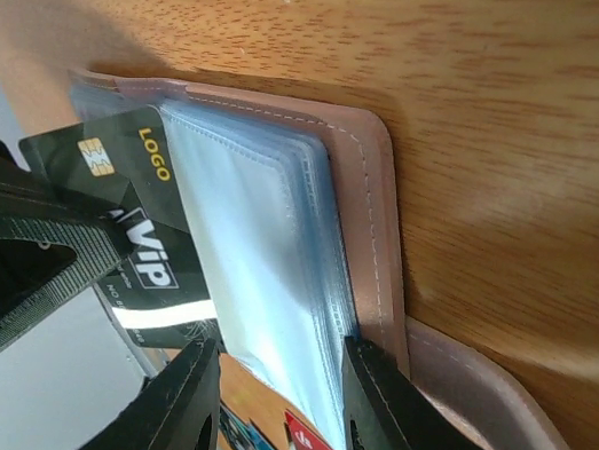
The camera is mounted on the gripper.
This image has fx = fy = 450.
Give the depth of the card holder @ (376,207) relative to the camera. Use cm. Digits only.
7.1
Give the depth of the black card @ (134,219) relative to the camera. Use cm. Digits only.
13.7
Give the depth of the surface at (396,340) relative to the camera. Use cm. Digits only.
8.4
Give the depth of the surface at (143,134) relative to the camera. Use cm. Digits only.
11.9
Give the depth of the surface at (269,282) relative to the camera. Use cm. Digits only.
10.3
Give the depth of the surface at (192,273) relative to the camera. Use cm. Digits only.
14.3
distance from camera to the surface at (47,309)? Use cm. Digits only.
14.9
